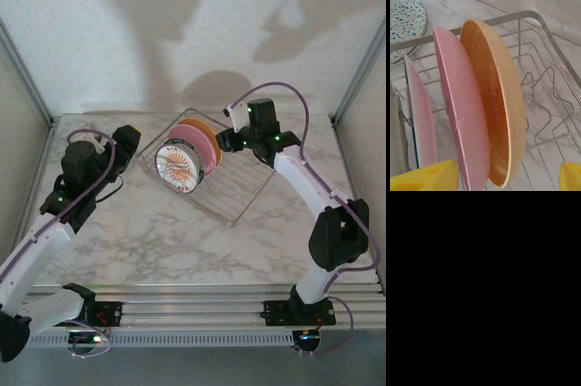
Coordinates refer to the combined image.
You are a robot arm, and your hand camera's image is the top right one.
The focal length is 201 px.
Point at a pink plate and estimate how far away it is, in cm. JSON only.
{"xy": [459, 113], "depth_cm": 15.1}
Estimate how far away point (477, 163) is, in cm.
16.4
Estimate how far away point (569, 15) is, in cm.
38.4
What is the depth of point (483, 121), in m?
0.170
